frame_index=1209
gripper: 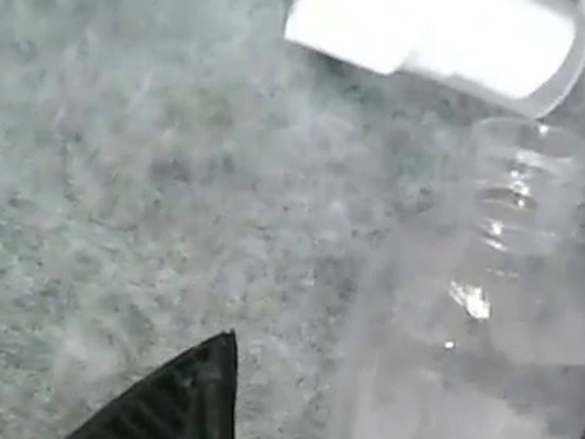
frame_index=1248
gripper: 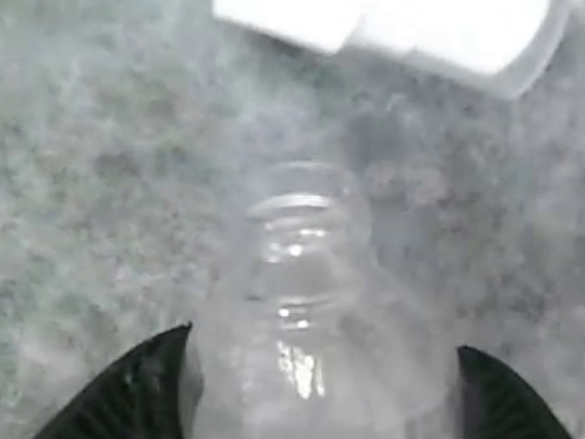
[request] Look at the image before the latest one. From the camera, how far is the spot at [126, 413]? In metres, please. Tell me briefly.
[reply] Roughly 0.108 meters from the viewpoint.
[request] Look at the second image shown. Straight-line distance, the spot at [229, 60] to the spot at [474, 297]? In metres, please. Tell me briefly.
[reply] Roughly 0.061 meters.
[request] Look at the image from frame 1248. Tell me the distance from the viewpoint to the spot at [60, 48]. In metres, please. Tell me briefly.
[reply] Looks like 0.122 meters.
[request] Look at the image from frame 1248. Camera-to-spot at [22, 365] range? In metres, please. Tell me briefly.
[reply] 0.155 meters from the camera.
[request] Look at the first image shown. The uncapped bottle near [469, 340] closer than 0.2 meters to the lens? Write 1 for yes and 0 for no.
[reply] 1
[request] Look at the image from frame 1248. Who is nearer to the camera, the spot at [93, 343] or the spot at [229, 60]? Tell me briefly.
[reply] The spot at [229, 60] is nearer.
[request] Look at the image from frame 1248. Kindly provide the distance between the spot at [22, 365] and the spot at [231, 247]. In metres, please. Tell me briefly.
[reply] I get 0.054 meters.
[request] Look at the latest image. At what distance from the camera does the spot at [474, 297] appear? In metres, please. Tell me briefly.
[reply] I'd estimate 0.136 meters.
